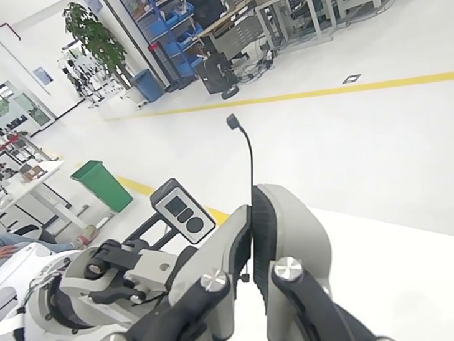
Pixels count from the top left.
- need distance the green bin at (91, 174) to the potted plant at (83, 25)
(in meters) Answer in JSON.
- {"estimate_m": 3.53}
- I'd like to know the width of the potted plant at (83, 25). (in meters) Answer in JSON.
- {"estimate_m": 0.51}
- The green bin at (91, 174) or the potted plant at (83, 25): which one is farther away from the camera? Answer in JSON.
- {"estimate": "potted plant"}
